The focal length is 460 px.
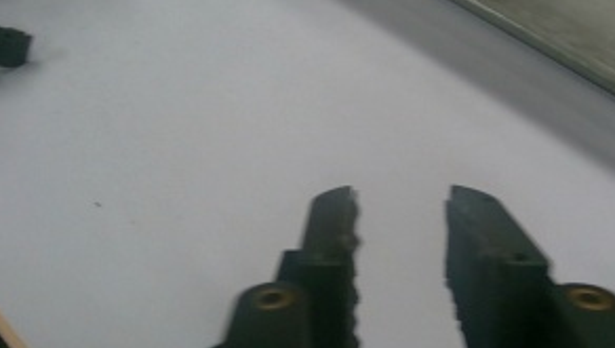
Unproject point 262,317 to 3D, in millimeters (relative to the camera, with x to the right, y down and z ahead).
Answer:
(-6, 21, 66)

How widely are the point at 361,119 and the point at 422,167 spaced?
0.04m

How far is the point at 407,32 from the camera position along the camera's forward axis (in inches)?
10.68

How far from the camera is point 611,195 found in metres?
0.21

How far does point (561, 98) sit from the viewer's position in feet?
0.78

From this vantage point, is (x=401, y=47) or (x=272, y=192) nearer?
(x=272, y=192)

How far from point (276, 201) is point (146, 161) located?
0.240 ft

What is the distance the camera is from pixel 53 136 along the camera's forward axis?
10.30 inches

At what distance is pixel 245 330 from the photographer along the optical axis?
0.06 metres

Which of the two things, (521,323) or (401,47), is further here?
(401,47)

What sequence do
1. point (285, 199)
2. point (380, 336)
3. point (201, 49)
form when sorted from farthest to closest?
point (201, 49) > point (285, 199) > point (380, 336)

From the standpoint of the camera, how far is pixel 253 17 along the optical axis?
289mm

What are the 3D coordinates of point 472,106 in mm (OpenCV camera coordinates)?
(90, -37, 241)

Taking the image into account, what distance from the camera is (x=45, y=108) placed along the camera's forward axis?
271mm

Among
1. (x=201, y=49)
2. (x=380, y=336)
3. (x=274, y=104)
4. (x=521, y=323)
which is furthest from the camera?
(x=201, y=49)

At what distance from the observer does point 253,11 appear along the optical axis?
0.29m

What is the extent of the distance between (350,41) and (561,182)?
0.14 m

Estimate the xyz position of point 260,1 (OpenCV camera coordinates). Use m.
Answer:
(-0.028, -0.107, 0.295)

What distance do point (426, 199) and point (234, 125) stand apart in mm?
109

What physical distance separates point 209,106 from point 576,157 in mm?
196

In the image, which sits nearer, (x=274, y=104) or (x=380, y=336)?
(x=380, y=336)

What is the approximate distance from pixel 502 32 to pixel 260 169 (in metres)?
0.16

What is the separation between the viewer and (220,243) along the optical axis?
0.22 meters
